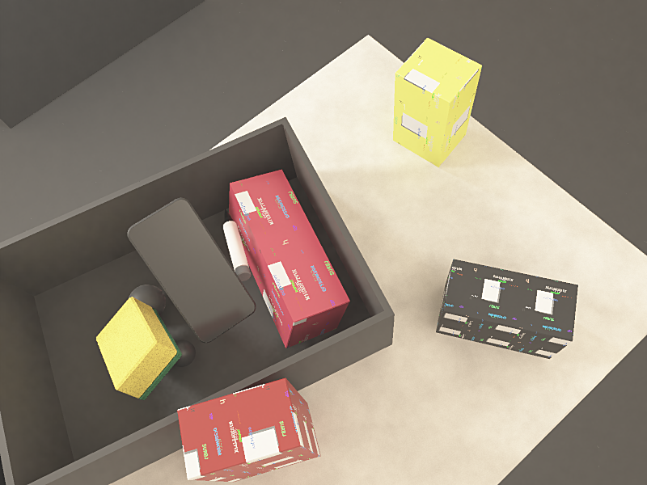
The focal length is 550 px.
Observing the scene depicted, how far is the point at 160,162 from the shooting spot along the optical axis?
5.887ft

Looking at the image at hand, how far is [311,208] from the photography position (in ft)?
2.313

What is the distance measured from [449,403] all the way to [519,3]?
1.758 meters

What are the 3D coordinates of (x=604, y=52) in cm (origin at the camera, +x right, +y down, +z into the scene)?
(92.3, -62.5, 180.3)

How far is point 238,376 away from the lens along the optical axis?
0.625 m

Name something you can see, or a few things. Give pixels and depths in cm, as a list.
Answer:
- sponge (137, 348): 55.1 cm
- box (433, 100): 61.0 cm
- marker (236, 248): 62.0 cm

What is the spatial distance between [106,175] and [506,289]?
1552 mm

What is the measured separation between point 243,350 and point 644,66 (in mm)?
1735

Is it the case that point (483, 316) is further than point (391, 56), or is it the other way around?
point (391, 56)

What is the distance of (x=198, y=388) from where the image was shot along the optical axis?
2.048 ft

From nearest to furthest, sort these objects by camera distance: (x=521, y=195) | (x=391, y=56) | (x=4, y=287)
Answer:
(x=4, y=287), (x=521, y=195), (x=391, y=56)

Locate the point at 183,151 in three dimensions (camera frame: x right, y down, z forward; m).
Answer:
(-0.461, -0.299, 1.803)

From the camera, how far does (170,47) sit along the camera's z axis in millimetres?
1998

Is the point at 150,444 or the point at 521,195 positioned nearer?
the point at 150,444

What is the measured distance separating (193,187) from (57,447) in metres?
0.317

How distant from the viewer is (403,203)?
698 millimetres

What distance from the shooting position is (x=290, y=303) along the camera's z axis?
22.08 inches

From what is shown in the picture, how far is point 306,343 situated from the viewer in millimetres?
633
